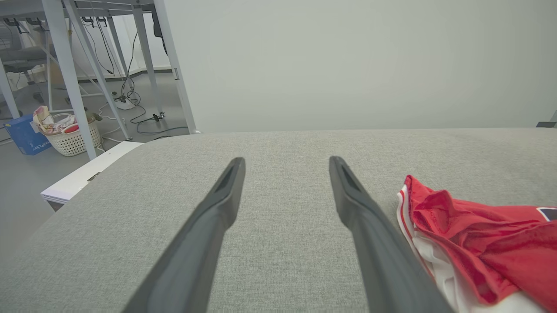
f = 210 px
**Between the point at (152,208) and the point at (74,123), which is further from where the shot was taken?**
The point at (74,123)

**Please tell me whether the point at (423,106) or the point at (47,150) is farther from the camera.**
The point at (47,150)

**The point at (356,76) is less than 40 cm from camera, true? Return a boolean.**
False

**I'd like the distance from the camera to the point at (185,86). Roughly is fine.**
67 cm

